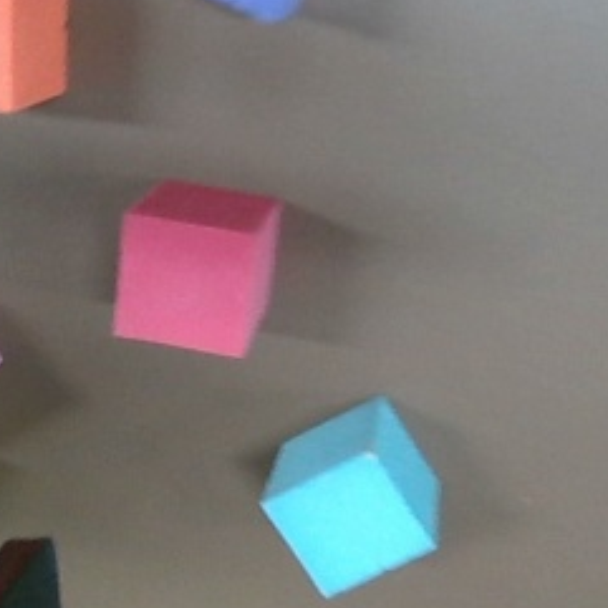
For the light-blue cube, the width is 8.2 cm.
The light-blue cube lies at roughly 45.4 cm from the camera.
